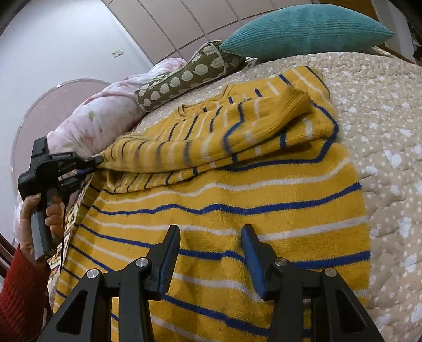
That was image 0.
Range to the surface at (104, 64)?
134.1 centimetres.

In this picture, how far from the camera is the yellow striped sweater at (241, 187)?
14.1 centimetres.

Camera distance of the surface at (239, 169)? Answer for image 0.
15.4 centimetres.

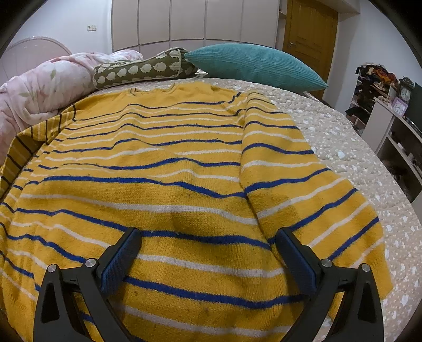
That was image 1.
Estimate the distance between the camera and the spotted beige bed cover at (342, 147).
21.3 centimetres.

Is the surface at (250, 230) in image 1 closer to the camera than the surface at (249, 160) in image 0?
Yes.

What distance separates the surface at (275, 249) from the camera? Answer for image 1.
9.8 centimetres.

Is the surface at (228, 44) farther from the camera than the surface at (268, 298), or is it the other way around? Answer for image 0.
The surface at (228, 44).

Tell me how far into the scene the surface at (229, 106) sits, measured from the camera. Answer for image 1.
25.3 centimetres.

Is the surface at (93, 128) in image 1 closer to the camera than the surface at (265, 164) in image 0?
No.

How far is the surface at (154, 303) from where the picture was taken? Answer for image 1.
7.2 centimetres.

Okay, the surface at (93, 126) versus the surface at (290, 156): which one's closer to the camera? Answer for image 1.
The surface at (290, 156).

